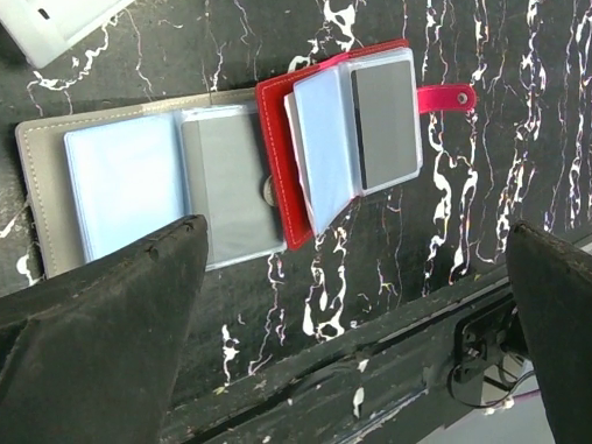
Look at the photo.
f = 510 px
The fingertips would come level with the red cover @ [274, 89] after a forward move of 135 millimeters.
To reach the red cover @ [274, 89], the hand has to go left.
